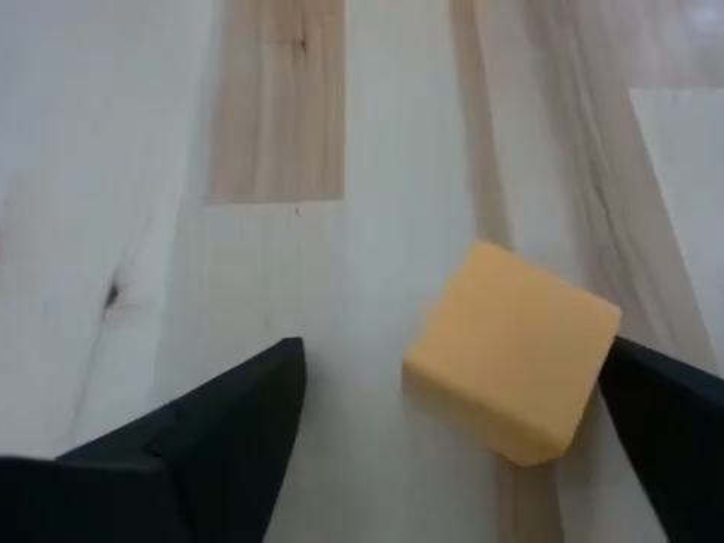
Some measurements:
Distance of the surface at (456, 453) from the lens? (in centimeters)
Approximately 10.3 cm.
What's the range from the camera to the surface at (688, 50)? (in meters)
Approximately 0.151 m.
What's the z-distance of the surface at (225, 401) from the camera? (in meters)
Approximately 0.077 m.
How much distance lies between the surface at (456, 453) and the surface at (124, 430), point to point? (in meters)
Approximately 0.065 m.
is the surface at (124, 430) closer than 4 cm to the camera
Nope.
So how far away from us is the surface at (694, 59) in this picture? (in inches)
Approximately 5.9 in.
